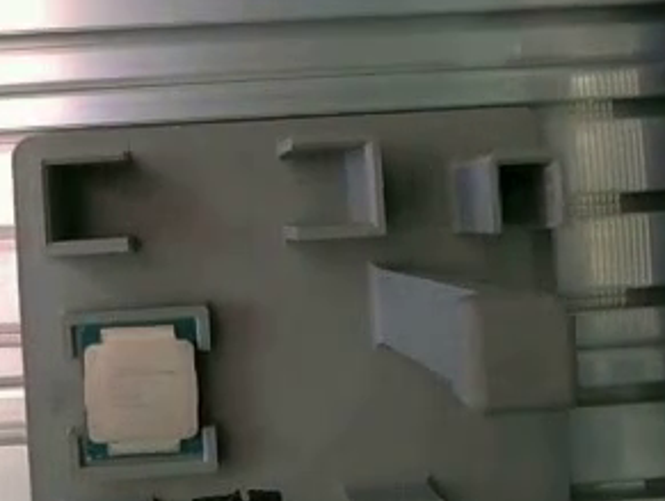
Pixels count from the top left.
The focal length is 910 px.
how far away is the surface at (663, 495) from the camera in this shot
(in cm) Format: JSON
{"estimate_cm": 40.9}
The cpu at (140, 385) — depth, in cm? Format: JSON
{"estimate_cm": 34.8}
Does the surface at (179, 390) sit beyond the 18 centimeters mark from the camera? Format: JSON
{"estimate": true}
